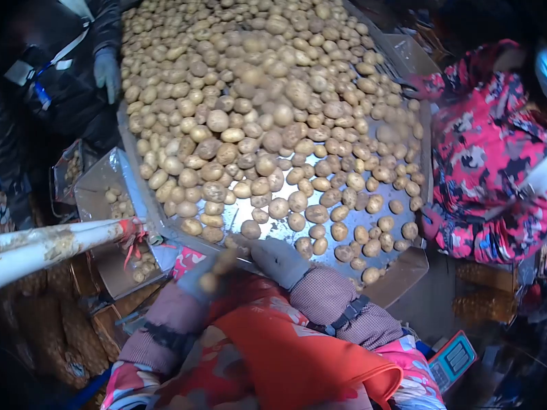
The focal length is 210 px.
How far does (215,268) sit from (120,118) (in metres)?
0.526

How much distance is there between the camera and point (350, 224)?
568 mm

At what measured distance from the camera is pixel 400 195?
0.589 metres

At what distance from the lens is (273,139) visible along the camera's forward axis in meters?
0.460

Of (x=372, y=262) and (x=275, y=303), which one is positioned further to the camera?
(x=372, y=262)

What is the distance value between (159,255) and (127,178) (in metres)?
0.237

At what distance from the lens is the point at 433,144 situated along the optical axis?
0.534m

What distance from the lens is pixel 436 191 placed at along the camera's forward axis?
53.4 centimetres

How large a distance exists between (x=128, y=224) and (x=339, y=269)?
1.742ft

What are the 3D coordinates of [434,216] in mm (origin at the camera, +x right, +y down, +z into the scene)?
(466, 34, 477)

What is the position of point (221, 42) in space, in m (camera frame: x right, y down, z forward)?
(-0.157, -0.470, 0.460)

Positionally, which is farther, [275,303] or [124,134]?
[124,134]

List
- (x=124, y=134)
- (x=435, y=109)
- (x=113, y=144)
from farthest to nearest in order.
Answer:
(x=113, y=144), (x=435, y=109), (x=124, y=134)

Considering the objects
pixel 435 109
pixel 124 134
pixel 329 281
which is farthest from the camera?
pixel 435 109

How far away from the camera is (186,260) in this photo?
1.690 ft

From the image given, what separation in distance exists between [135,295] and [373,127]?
4.276 ft

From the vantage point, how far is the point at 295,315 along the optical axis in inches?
14.10

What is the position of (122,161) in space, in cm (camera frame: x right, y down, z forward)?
(-46.0, -13.1, 50.7)

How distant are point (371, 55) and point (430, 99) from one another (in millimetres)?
271

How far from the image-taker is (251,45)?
483 mm

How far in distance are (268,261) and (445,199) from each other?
56.4 cm

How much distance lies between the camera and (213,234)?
50.3 centimetres
